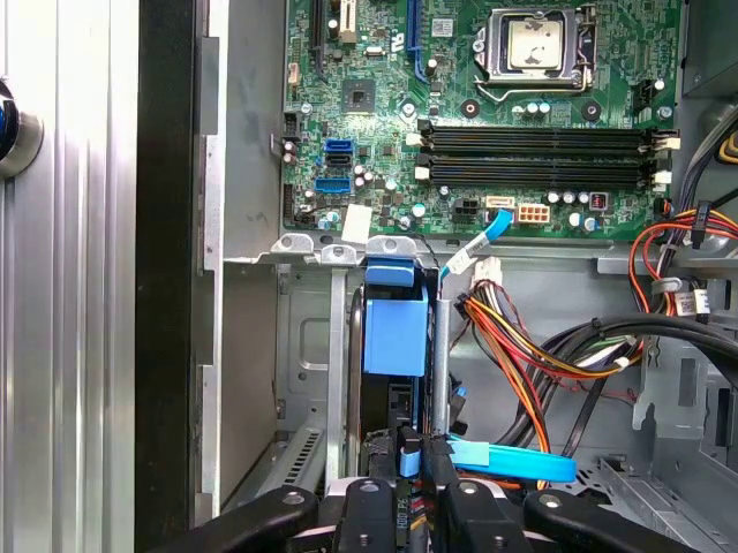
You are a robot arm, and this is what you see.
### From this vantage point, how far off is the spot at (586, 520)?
98 millimetres.

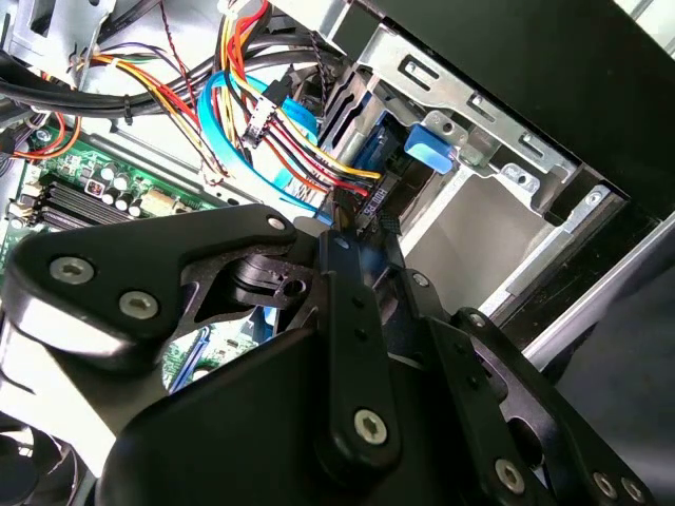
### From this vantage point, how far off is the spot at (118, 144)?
286 millimetres.

